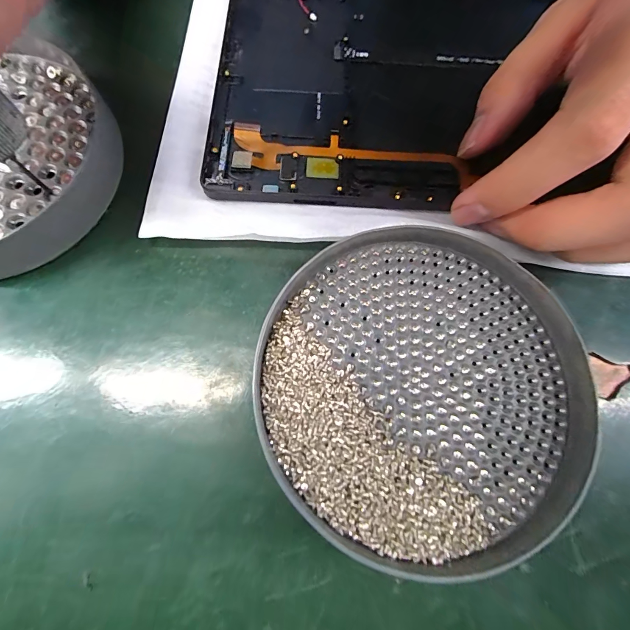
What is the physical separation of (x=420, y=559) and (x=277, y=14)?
256mm

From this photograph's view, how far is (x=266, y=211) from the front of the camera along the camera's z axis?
13.8 centimetres

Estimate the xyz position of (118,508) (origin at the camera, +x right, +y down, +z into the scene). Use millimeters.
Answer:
(-70, 69, 115)

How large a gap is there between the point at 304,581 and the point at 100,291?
135 mm

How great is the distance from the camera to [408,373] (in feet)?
0.391

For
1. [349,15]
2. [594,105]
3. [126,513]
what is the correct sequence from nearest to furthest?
[594,105] → [126,513] → [349,15]

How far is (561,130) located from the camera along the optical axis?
0.331 ft

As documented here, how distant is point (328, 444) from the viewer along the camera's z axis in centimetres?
10.9

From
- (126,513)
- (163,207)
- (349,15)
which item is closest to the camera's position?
(126,513)

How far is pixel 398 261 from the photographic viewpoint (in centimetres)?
13.2

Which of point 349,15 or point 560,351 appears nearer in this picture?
point 560,351

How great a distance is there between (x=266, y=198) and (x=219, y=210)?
0.068ft

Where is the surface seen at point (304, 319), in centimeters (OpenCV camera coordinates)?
(-0.4, 0.2, 12.5)

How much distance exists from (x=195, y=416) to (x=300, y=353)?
0.047 metres

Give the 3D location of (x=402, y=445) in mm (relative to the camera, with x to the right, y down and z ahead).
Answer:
(30, 45, 111)

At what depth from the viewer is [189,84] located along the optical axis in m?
0.162

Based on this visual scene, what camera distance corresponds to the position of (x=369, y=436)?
0.365ft

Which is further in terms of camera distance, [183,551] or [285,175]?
[285,175]

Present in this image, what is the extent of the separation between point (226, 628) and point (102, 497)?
6.0 cm

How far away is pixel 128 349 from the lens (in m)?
0.129

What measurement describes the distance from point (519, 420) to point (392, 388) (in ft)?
0.149

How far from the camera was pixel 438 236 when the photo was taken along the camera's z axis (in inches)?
5.08

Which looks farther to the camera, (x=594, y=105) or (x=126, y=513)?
(x=126, y=513)
